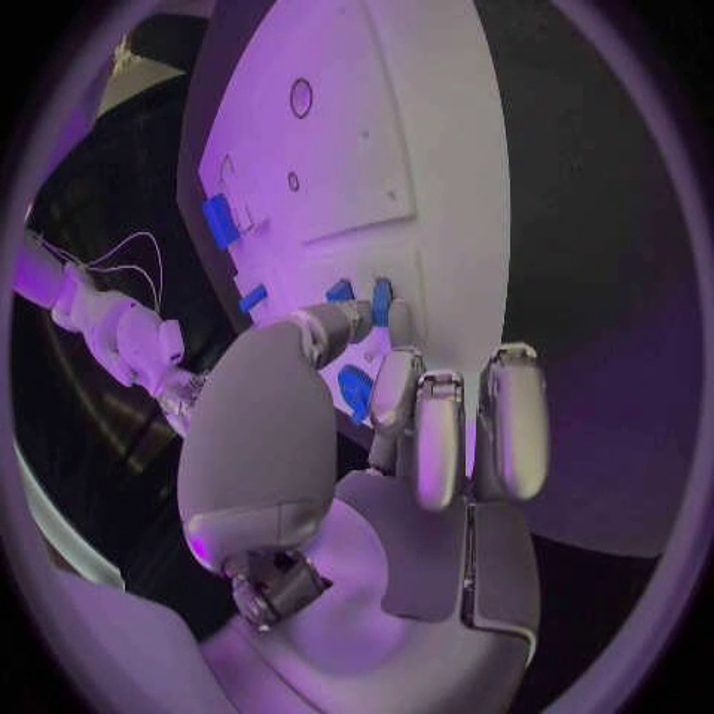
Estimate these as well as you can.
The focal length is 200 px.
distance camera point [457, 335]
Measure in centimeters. The depth is 12.4 centimeters.
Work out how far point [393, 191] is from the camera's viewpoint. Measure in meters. Approximately 0.094 meters.
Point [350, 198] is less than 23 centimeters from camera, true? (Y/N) Y
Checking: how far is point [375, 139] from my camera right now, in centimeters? Estimated at 8.2 centimeters.
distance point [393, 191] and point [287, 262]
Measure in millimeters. It comes to 136 millimeters.
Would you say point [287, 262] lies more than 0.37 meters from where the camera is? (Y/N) N
